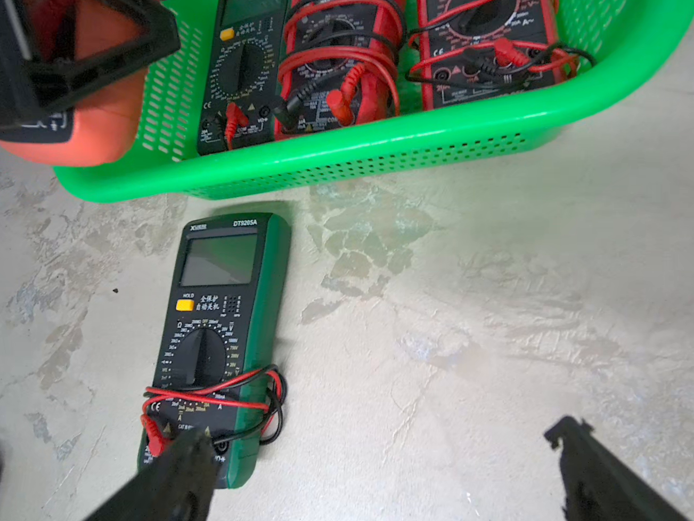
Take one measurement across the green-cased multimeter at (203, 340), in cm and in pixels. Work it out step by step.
Actual size ~ 8.3 cm
Edge pixels: (163, 332), (271, 356)
Apparent size = sqrt((271 - 163)**2 + (356 - 332)**2) = 111 px
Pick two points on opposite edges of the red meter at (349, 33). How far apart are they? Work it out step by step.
Actual size ~ 8.8 cm
Edge pixels: (284, 29), (403, 38)
Apparent size = sqrt((403 - 284)**2 + (38 - 29)**2) = 119 px
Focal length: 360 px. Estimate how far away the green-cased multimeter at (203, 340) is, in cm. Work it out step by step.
Distance = focal length * actual size / apparent size = 360 * 8.3 / 111 = 26.9 cm
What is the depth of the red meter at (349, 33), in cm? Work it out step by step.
Distance = focal length * actual size / apparent size = 360 * 8.8 / 119 = 26.6 cm
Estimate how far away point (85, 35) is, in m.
0.123
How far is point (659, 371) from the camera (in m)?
0.194
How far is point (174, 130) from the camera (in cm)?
31.5
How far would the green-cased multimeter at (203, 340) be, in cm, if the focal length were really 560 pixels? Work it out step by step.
Distance = focal length * actual size / apparent size = 560 * 8.3 / 111 = 41.9 cm
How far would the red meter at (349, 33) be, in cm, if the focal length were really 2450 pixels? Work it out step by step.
Distance = focal length * actual size / apparent size = 2450 * 8.8 / 119 = 181.2 cm
